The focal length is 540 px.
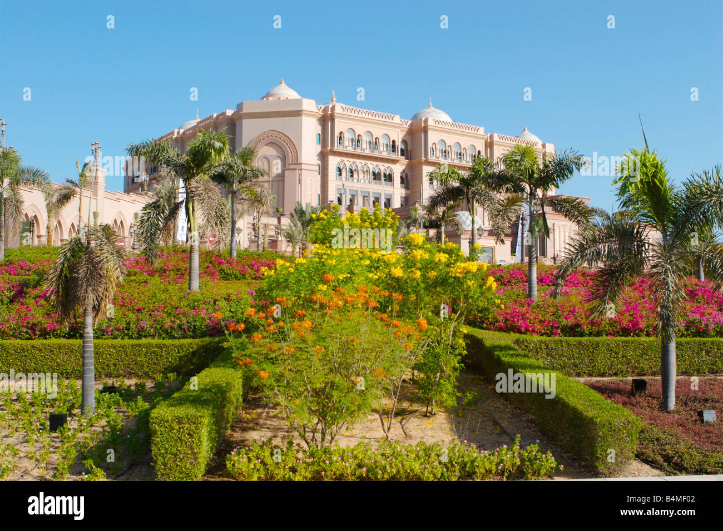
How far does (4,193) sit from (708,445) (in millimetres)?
24345

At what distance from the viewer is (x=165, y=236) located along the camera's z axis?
16.4 meters

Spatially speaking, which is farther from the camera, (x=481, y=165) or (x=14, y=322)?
(x=481, y=165)

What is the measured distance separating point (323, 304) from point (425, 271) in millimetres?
1926

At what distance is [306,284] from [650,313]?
8.56 meters

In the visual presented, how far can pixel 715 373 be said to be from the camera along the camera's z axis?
39.5 ft

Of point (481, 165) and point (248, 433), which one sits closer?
point (248, 433)

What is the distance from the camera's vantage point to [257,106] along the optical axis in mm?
46969

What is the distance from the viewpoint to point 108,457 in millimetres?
7121

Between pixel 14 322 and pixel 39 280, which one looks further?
pixel 39 280

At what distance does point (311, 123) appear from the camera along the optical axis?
4762 cm

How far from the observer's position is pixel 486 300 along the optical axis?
9.70 m

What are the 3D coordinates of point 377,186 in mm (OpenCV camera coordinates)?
(1582, -7616, 51969)

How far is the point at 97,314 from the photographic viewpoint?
9.90 meters

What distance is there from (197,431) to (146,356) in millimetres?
6166

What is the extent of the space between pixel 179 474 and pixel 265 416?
9.24 feet

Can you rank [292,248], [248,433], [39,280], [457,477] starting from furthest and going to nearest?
[292,248] → [39,280] → [248,433] → [457,477]

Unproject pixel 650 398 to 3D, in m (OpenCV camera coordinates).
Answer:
(5.27, 2.42, 9.82)

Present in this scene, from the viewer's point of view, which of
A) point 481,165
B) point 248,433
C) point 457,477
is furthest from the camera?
point 481,165

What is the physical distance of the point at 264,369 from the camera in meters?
6.93

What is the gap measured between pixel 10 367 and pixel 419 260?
31.2 feet

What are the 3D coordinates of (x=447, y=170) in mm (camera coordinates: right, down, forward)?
(3385, -3723, 21094)
